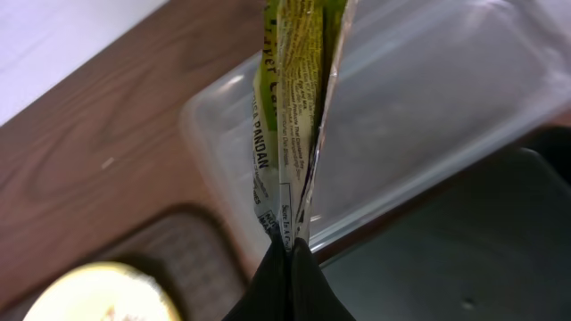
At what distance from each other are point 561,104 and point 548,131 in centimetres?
4.0

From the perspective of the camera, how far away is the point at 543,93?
0.26 metres

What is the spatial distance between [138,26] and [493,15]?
1.291 ft

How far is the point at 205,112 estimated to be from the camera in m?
0.32

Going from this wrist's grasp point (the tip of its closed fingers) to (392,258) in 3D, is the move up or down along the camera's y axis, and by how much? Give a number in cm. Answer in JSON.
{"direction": "down", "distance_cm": 5.3}

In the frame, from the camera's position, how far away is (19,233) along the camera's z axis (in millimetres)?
333

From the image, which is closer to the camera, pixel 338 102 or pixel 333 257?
pixel 333 257

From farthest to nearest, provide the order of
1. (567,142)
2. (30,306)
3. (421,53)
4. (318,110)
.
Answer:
(30,306) > (421,53) > (567,142) > (318,110)

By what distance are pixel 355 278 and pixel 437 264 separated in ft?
0.23

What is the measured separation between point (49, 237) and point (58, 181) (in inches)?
2.52

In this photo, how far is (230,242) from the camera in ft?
0.94

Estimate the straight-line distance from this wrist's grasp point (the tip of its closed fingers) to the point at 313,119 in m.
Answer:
0.05

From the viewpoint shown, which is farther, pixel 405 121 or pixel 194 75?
pixel 194 75

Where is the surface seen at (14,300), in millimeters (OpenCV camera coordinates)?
(-295, 156, 317)

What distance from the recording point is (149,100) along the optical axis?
0.34 m

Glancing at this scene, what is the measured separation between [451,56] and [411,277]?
212mm

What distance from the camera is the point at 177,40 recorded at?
344 millimetres

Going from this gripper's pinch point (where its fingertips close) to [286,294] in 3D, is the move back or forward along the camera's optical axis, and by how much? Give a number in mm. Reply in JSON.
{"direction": "back", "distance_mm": 30}

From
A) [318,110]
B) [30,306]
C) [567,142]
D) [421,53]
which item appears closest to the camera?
[318,110]

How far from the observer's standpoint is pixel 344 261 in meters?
0.26

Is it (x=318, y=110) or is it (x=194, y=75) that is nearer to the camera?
(x=318, y=110)

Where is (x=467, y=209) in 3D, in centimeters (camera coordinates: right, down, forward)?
(16.2, 4.5, 25.2)

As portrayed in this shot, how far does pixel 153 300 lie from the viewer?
0.26m

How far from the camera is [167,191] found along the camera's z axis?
309mm

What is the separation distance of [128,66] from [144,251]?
22.0cm

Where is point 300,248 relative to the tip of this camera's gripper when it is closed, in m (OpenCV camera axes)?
(0.005, -0.010, -0.013)

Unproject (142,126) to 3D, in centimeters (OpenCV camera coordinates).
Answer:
(-16.1, -3.8, 33.0)
